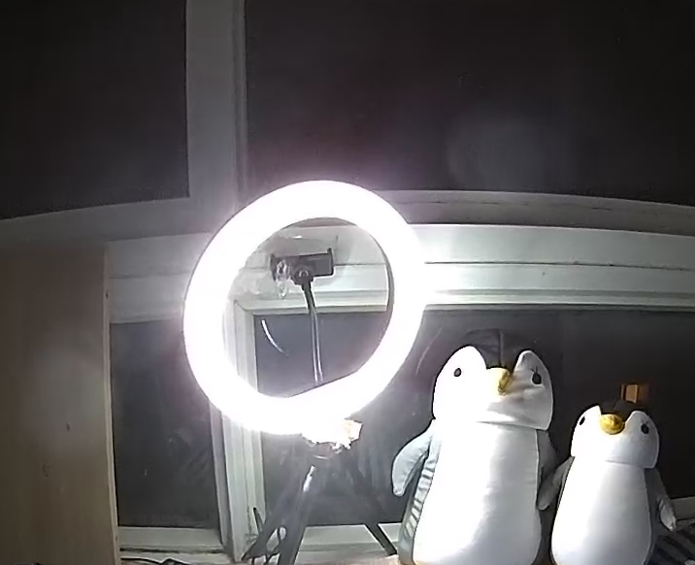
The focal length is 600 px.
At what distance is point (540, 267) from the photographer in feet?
2.371

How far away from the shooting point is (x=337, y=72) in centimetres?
76.4

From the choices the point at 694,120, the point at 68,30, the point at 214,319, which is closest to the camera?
the point at 214,319

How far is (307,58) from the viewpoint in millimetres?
762

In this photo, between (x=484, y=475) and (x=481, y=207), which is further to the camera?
(x=481, y=207)

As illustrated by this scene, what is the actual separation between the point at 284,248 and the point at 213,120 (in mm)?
190

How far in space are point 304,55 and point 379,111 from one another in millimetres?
124

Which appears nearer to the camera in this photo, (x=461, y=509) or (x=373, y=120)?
(x=461, y=509)

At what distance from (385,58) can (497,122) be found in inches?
6.67

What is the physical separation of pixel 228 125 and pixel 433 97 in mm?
269

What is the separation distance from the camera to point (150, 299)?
2.335ft

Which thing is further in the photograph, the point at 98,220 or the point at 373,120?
the point at 373,120

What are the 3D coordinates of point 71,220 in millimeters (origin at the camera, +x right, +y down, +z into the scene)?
(-345, -89, 702)

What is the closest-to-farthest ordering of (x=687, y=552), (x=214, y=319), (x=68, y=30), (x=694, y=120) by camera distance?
(x=214, y=319)
(x=687, y=552)
(x=68, y=30)
(x=694, y=120)

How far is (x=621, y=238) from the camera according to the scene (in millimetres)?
724

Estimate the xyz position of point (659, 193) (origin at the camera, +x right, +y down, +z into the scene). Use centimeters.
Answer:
(45.5, -14.7, 79.1)

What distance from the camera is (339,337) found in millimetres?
737

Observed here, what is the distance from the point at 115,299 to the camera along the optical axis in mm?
706

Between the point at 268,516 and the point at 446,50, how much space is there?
2.225 ft

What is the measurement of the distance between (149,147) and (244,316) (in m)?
0.251

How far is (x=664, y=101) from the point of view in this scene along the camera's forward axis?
2.601 ft

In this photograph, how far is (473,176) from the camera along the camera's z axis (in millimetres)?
775

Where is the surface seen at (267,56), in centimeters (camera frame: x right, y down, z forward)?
(-10.1, -30.5, 75.9)
